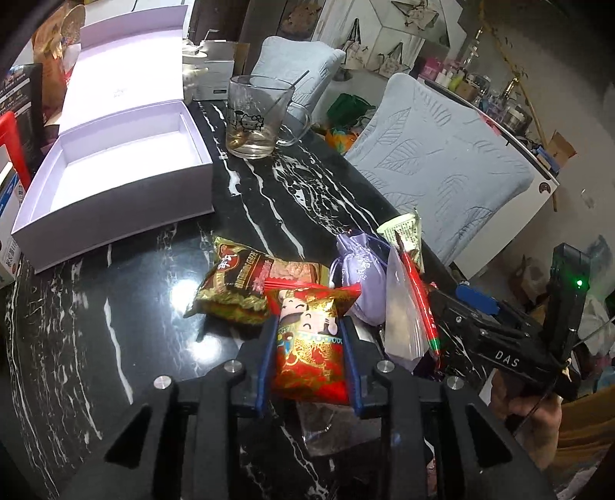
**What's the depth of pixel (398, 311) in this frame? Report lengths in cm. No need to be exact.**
17 cm.

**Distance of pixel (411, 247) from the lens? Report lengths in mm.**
245 mm.

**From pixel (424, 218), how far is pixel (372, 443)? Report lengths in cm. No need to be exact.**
49 cm.

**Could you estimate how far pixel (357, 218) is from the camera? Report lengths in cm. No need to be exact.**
28 cm.

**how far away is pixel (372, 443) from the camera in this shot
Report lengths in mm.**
133 mm.

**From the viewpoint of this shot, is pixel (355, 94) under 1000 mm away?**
No.

